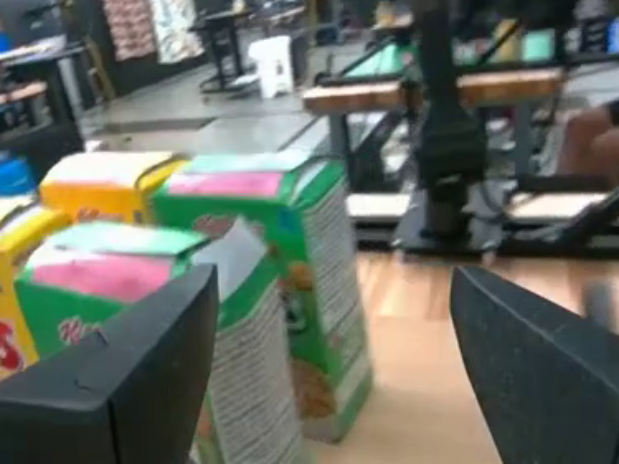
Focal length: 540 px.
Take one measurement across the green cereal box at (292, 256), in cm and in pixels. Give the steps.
True size ≈ 12.5 cm
Edges: (222, 155), (372, 372)
Size in pixels = √((372 - 222)² + (372 - 155)²) = 264 px
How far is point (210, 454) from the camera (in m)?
0.147
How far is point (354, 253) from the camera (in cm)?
22.7
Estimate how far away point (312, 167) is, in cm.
20.6
